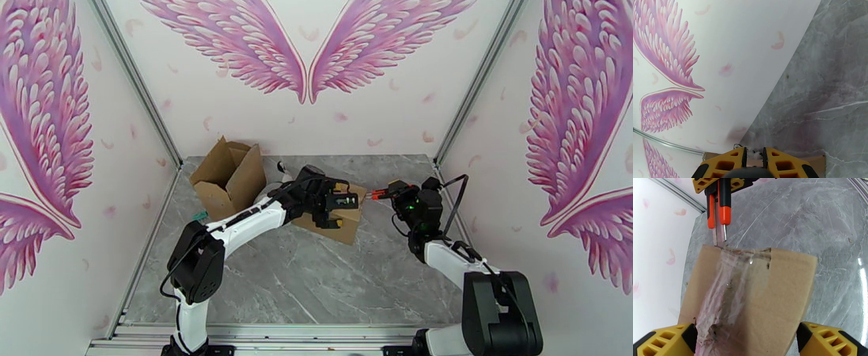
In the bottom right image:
The forward distance from the fingertips along the tool axis to the cutter at (721, 213) is 7.6 centimeters.
The arm's lateral step to align the jaws with the cutter at (721, 213) is 3.0 centimeters left.
In the tool frame, the cutter at (721, 213)'s up/down displacement from the approach line is 8.2 centimeters up.
